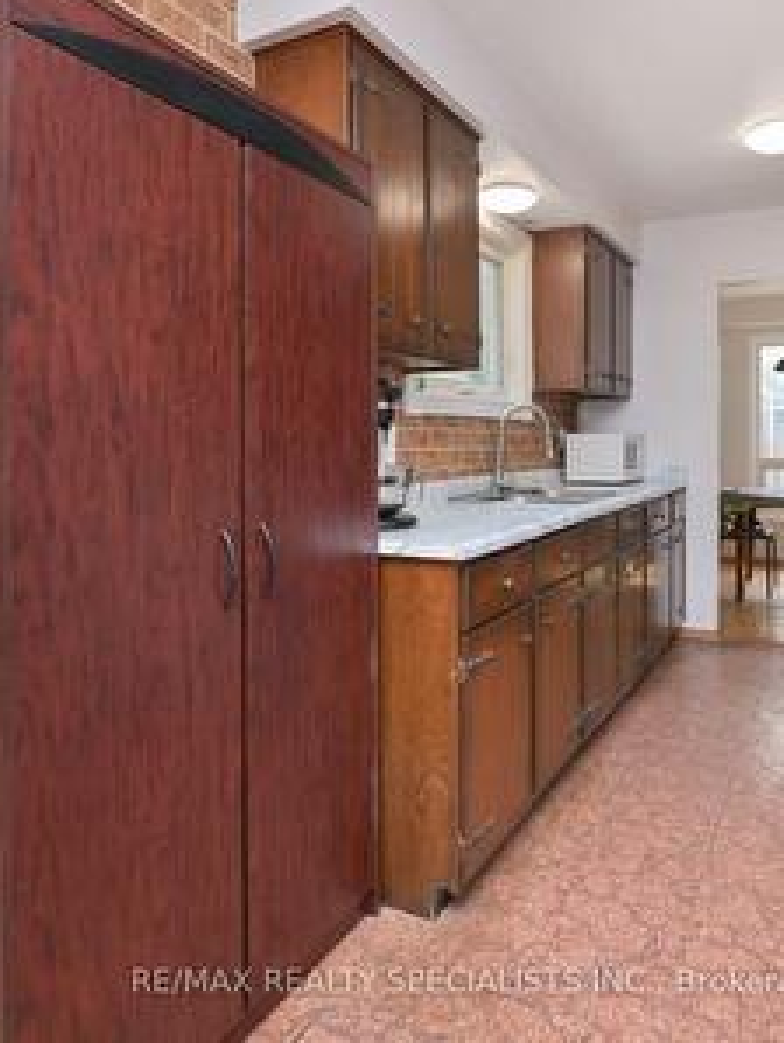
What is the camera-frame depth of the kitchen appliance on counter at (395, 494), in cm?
256.0
